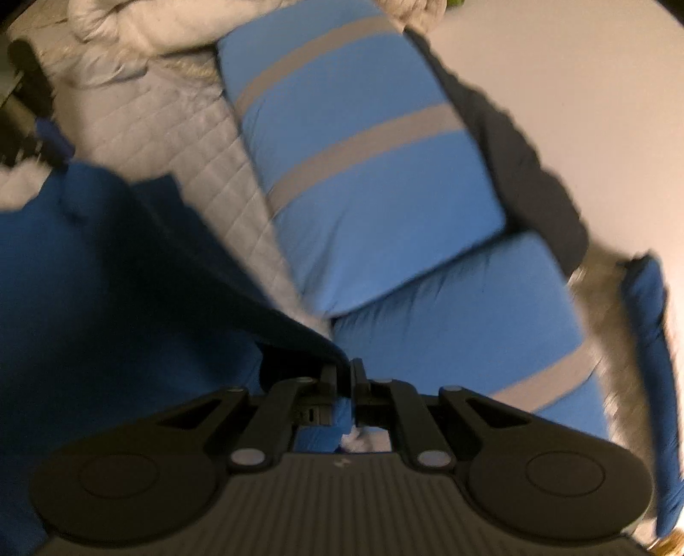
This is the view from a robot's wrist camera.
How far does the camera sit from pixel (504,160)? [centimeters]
Approximately 37.0 cm.
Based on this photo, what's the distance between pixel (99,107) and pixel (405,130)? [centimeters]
Somewhere around 43.6 cm.
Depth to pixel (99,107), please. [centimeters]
I'd estimate 29.7 cm.
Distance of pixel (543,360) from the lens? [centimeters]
Approximately 31.3 cm.
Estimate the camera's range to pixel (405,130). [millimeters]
That's 370 mm.
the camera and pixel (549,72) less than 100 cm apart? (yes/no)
Yes.
